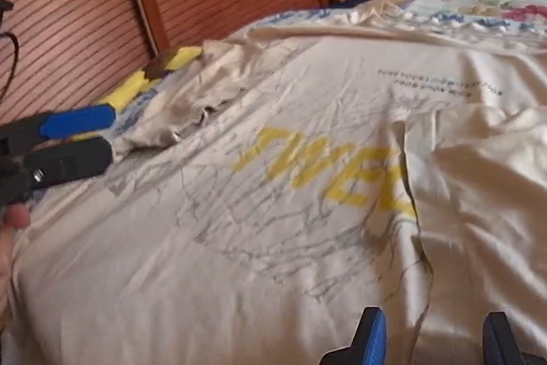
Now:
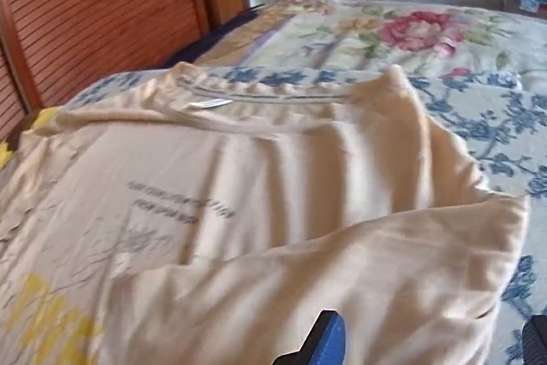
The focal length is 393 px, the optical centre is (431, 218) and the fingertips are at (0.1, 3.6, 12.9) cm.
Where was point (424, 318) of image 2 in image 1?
out of view
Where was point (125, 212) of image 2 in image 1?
[384, 87]
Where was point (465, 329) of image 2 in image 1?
out of view
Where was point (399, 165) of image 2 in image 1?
out of view
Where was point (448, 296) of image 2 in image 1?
out of view
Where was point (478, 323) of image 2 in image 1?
out of view
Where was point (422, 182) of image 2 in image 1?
out of view
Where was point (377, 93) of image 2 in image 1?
out of view
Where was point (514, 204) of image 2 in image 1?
out of view
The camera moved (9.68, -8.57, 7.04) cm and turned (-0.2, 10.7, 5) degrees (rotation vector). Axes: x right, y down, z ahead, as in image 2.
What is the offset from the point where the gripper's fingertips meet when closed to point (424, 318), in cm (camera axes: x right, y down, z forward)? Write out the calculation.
Same point in image 1: out of view, so can't triangulate
Estimated depth ≈ 14.2 cm
Right of the camera = (x - centre x) × depth / focal length = (424 - 431) × 14.2 / 393 = -0.3 cm
Down from the camera = (y - centre y) × depth / focal length = (318 - 218) × 14.2 / 393 = 3.6 cm
Offset = (right, down, depth) - fingertips = (-0.3, 3.6, 14.2) - (0.1, 3.6, 12.9) = (-0.4, 0.0, 1.3) cm
Between the fingers? maybe
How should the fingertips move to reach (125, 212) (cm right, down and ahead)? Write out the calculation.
Same point in image 1: (384, 87)
Lens distortion: too large to triangulate
Estimated depth ≈ 18.6 cm
Right of the camera ≈ -18.7 cm
Down from the camera ≈ -0.4 cm
Offset = (right, down, depth) - fingertips = (-18.7, -0.4, 18.6) - (0.1, 3.6, 12.9) = (-18.8, -4.0, 5.7) cm
Between the fingers? no
